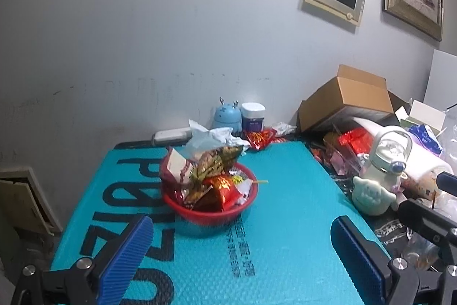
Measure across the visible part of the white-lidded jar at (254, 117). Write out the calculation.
Real span ≈ 6.7 cm
Edge pixels: (241, 117), (264, 117)
Span in the image = 264 - 241 = 23 px
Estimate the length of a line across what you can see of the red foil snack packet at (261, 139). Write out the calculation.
Real span ≈ 7.0 cm
Edge pixels: (249, 142), (274, 137)
Span in the image = √((274 - 249)² + (142 - 137)²) = 25 px
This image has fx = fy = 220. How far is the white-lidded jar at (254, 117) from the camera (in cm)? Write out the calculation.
Distance from the camera = focal length · real span / span in the image = 220 · 6.7 / 23 = 64.1 cm
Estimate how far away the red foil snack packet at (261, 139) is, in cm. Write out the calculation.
Distance from the camera = focal length · real span / span in the image = 220 · 7.0 / 25 = 61.6 cm
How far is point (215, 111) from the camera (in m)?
0.650
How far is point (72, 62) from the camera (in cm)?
49.6
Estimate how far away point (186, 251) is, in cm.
33.5
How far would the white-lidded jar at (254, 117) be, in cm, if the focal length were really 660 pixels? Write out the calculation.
Distance from the camera = focal length · real span / span in the image = 660 · 6.7 / 23 = 192.3 cm
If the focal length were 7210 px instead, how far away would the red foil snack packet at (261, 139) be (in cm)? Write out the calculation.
Distance from the camera = focal length · real span / span in the image = 7210 · 7.0 / 25 = 2018.8 cm
